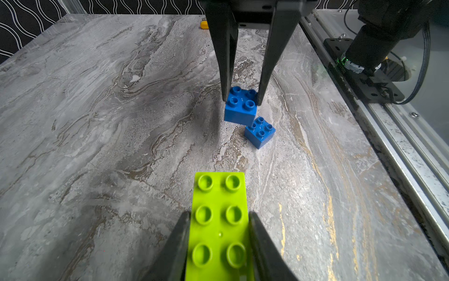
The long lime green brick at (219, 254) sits 20 millimetres from the gripper's fingertips.
